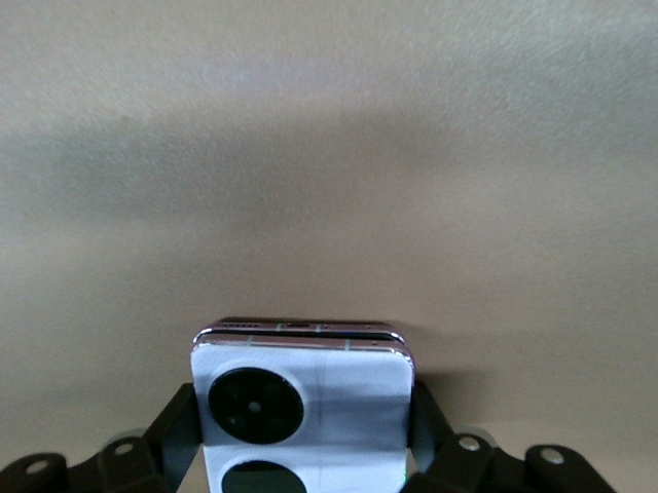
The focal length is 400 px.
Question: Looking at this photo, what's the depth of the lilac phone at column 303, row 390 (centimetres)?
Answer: About 13.0 cm.

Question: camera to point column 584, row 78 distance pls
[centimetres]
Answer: Estimated at 10.5 cm.

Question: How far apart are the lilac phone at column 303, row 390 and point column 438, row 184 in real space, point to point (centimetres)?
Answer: Somewhere around 7.8 cm.

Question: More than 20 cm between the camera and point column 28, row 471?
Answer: no

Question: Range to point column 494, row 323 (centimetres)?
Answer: Looks like 13.1 cm.

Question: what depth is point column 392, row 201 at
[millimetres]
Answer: It's 121 mm away.

